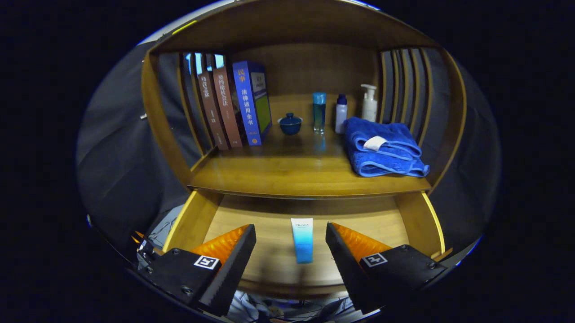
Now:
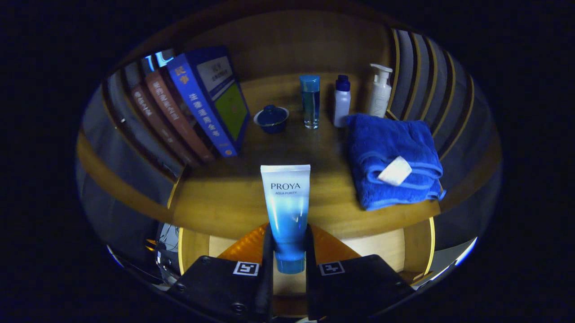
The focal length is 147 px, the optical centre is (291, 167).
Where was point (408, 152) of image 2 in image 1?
[387, 136]
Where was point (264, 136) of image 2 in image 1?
[282, 136]
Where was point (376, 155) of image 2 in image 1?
[361, 133]
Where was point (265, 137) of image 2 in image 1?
[283, 136]
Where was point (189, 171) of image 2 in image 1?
[217, 152]
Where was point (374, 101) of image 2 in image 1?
[364, 113]
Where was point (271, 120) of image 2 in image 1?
[290, 122]
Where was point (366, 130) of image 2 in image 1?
[354, 123]
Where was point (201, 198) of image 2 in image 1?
[224, 167]
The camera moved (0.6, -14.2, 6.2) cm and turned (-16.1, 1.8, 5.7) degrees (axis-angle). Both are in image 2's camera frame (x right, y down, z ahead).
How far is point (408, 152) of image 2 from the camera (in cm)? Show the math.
Same point in image 1: (387, 136)
Lens distortion: too large to triangulate
Estimated depth ≈ 17.0 cm
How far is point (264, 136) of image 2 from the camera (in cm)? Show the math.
Same point in image 1: (282, 136)
Lens distortion: too large to triangulate
Estimated depth ≈ 33.2 cm
